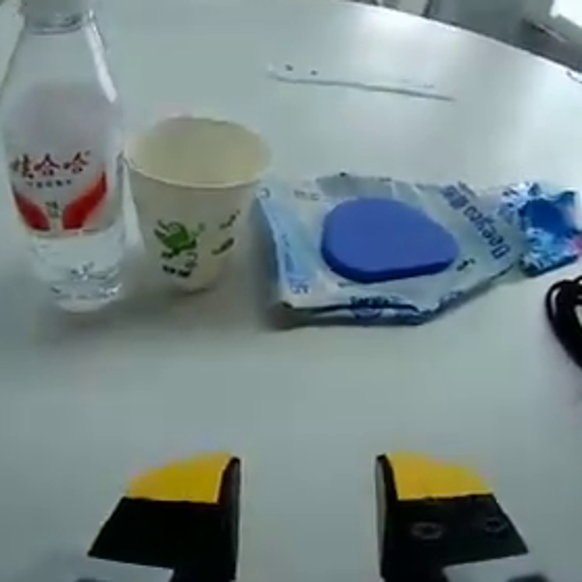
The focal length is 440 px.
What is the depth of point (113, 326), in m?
0.22
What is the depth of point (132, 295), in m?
0.24
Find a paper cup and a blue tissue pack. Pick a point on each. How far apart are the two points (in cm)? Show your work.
Paper cup: pixel (197, 165), depth ≈ 23.7 cm
Blue tissue pack: pixel (520, 226), depth ≈ 33.8 cm
Difference in the image plane ≈ 24.1 cm
Depth difference = 33.8 - 23.7 = 10.1 cm
Straight-line distance = √(difference in the image plane² + depth difference²) = √(24.1² + 10.1²) = 26.1 cm
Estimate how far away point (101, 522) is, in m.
0.15
